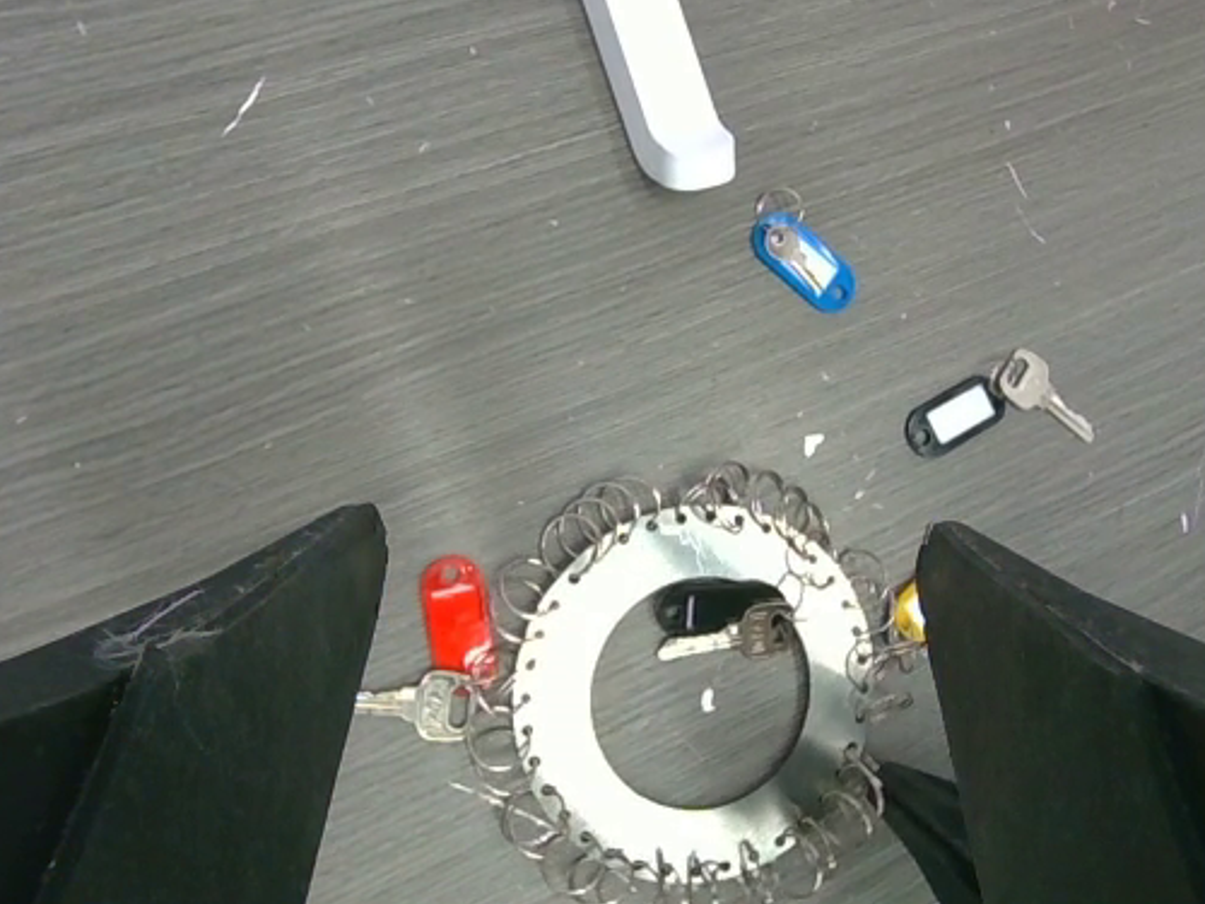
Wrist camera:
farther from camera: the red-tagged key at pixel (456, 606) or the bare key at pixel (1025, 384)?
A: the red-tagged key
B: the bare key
B

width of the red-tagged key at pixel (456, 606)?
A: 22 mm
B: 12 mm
A

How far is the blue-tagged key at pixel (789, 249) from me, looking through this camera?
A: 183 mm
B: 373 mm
B

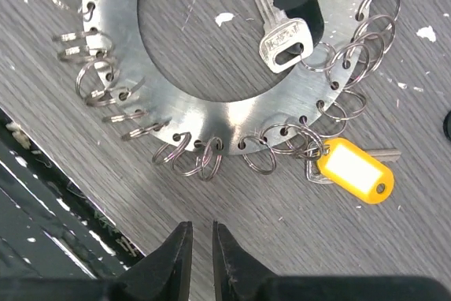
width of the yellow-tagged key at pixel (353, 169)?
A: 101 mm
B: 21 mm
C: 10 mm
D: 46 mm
B

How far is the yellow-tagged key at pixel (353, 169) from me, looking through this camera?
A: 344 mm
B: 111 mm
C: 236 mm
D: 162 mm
D

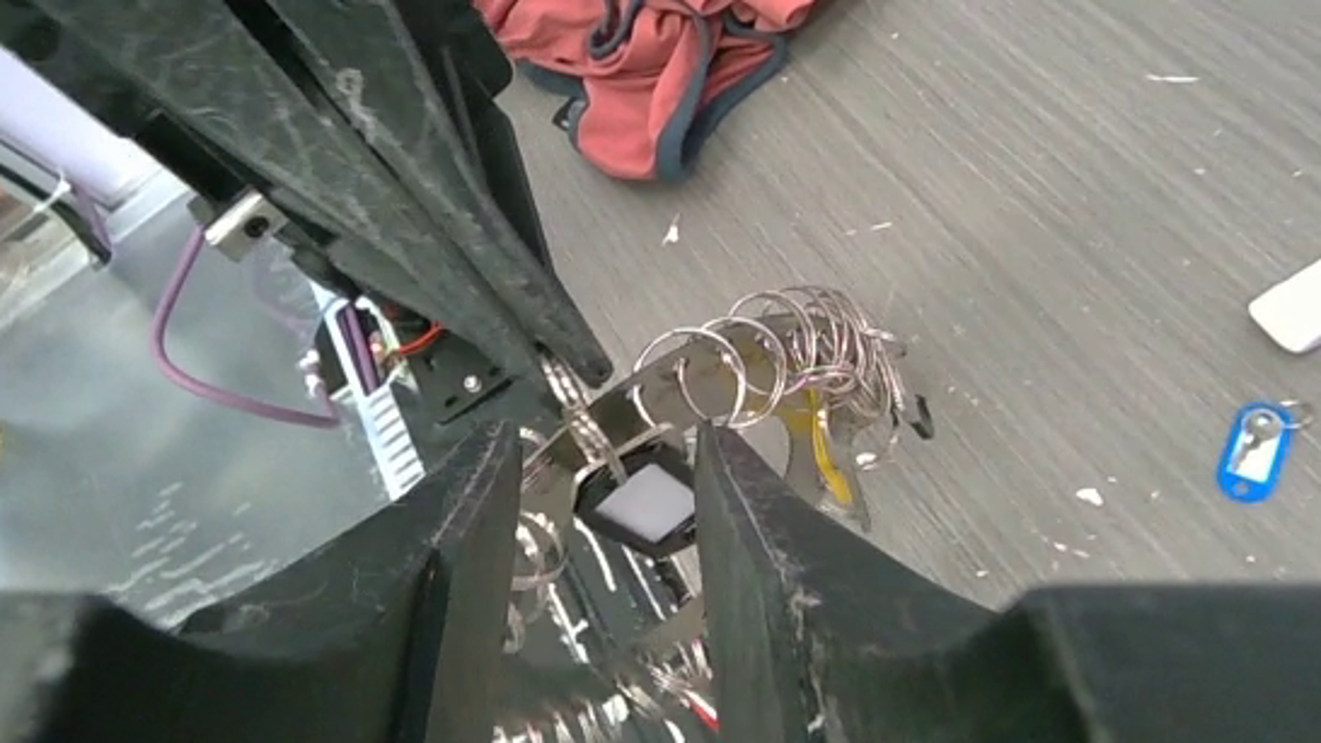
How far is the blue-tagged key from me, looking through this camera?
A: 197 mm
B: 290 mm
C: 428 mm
C

